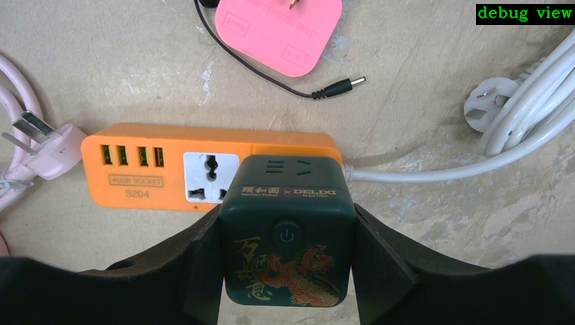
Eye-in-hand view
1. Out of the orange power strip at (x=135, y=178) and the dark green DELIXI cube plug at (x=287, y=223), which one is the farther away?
The orange power strip
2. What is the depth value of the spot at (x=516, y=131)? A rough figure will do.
7 inches
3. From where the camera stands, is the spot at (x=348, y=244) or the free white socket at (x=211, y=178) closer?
The spot at (x=348, y=244)
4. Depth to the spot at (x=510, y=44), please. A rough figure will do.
8 inches
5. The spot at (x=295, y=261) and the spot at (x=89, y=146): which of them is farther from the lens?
The spot at (x=89, y=146)
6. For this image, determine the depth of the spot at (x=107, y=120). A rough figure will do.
8 inches
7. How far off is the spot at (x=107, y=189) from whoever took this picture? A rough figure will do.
7 inches
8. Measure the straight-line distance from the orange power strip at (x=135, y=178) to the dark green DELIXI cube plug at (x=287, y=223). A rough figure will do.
5 inches
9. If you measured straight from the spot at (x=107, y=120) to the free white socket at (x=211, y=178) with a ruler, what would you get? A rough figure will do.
3 inches
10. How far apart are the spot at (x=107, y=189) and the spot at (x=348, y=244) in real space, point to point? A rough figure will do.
6 inches
